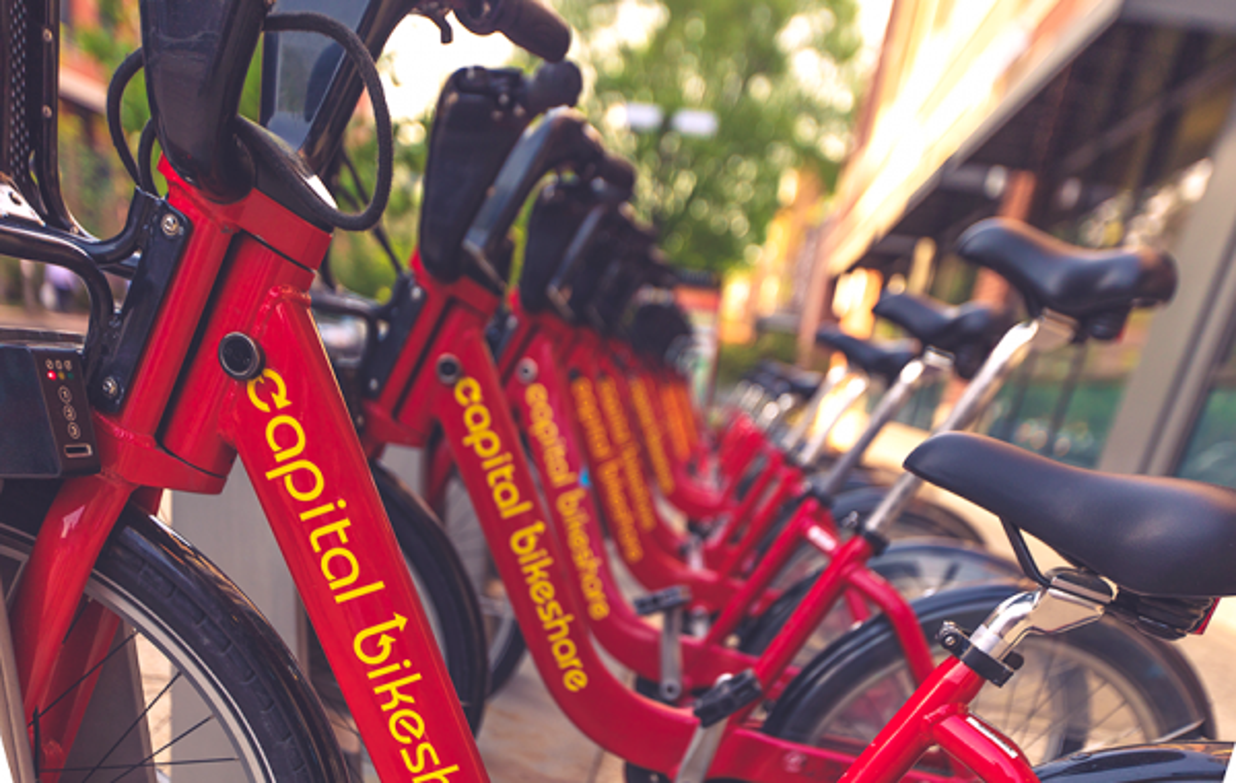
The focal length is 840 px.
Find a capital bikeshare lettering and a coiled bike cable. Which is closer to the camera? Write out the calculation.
Capital bikeshare lettering: at (526, 534), depth ≈ 111.7 cm
Coiled bike cable: at (268, 141), depth ≈ 65.6 cm
Comparison: 65.6 < 111.7
Closer: coiled bike cable
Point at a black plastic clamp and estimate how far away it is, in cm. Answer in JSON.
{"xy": [977, 656], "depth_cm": 67.5}
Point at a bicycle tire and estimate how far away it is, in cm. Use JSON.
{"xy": [971, 606], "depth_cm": 99.7}
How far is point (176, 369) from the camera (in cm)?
68.5
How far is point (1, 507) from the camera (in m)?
0.68
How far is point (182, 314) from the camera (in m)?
0.68
